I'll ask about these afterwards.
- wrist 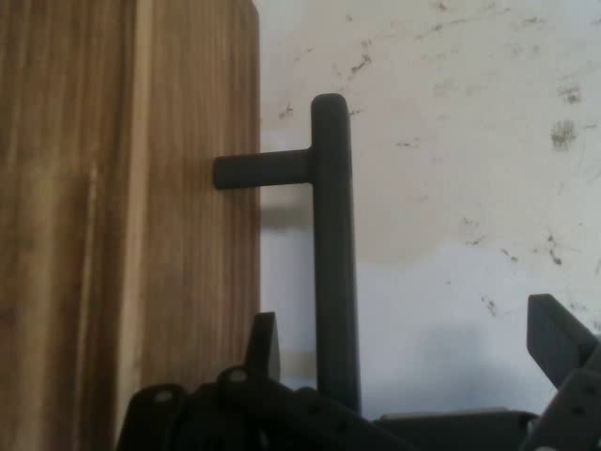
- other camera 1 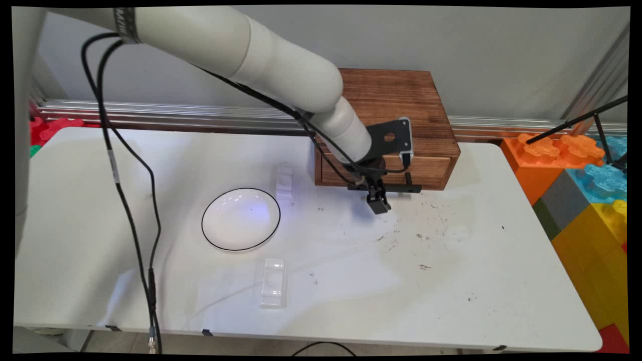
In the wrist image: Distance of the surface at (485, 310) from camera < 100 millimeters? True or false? False
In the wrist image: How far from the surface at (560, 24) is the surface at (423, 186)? 97 millimeters
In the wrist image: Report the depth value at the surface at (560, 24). 266 millimeters
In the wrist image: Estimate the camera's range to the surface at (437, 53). 278 millimeters
